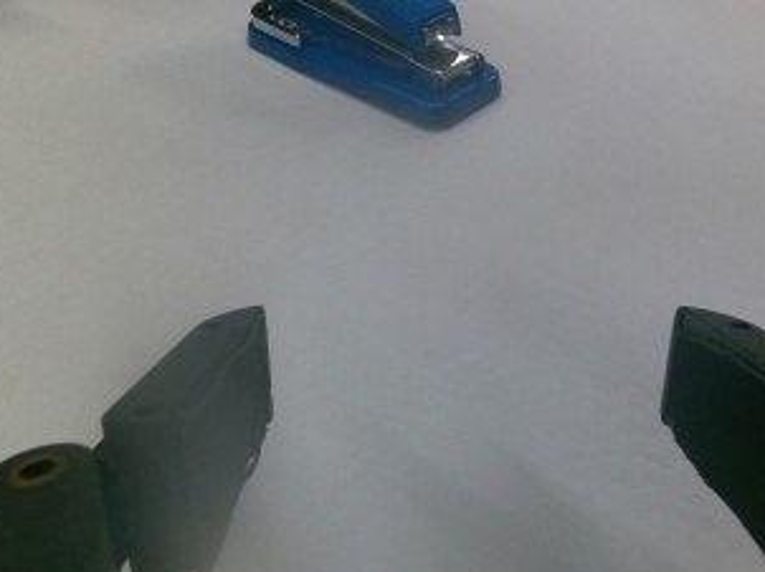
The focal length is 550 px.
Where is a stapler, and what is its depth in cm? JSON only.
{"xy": [373, 56], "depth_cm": 24.3}
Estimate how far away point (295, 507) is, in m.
0.13
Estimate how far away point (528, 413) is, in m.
0.14
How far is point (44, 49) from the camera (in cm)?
28.0
